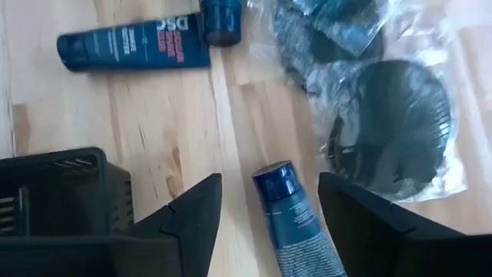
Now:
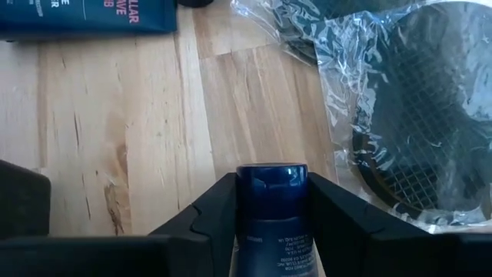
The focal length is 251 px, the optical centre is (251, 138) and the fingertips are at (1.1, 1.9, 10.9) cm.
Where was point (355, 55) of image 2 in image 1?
[333, 91]
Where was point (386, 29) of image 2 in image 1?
[354, 75]
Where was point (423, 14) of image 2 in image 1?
[378, 68]
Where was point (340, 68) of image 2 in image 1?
[323, 100]
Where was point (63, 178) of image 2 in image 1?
[136, 171]
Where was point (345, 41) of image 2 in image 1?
[327, 81]
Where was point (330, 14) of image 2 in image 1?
[319, 61]
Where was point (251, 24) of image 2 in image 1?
[264, 63]
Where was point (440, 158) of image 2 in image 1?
[379, 161]
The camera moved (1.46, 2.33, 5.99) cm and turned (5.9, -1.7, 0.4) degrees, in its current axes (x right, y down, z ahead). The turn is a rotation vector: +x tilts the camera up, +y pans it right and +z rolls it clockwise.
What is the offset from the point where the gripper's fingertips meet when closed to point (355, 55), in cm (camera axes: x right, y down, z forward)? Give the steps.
Match in image 1: (333, 91)
Lens distortion: small
Corrected for the turn = (333, 91) rotated by (-5.9, 1.7, -0.4) degrees = (340, 116)
Disparity in y = 116 - 55 = 61 px
Pixels from centre = 116 - 138 = -22 px
Depth = (focal length * move down - pixels from centre * move ahead) / disparity = (251 * 2.33 - (-22) * 5.99) / 61 = (584.83 - (-131.78)) / 61 = 716.61 / 61 = 11.7 cm
Right of the camera = (x - centre x) * depth / focal length = (355 - 251) * 11.7 / 251 = 4.8 cm
Down from the camera = (y - centre y) * depth / focal length = (55 - 138) * 11.7 / 251 = -3.9 cm
From the fingertips = (right, down, depth) - fingertips = (4.8, -3.9, 11.7) - (1.1, 1.9, 10.9) = (3.7, -5.8, 0.8) cm
Would closing now pinch that exact spot? no
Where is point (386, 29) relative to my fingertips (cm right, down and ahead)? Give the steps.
Match in image 1: (354, 75)
Lens distortion: small
Corrected for the turn = (354, 75) rotated by (-5.9, 1.7, -0.4) degrees = (360, 101)
Disparity in y = 101 - 29 = 72 px
Pixels from centre = 101 - 138 = -37 px
Depth = (focal length * move down - pixels from centre * move ahead) / disparity = (251 * 2.33 - (-37) * 5.99) / 72 = (584.83 - (-221.63)) / 72 = 806.46 / 72 = 11.2 cm
Right of the camera = (x - centre x) * depth / focal length = (386 - 251) * 11.2 / 251 = 6.0 cm
Down from the camera = (y - centre y) * depth / focal length = (29 - 138) * 11.2 / 251 = -4.9 cm
From the fingertips = (right, down, depth) - fingertips = (6.0, -4.9, 11.2) - (1.1, 1.9, 10.9) = (4.9, -6.8, 0.3) cm
Would closing now pinch that exact spot? no
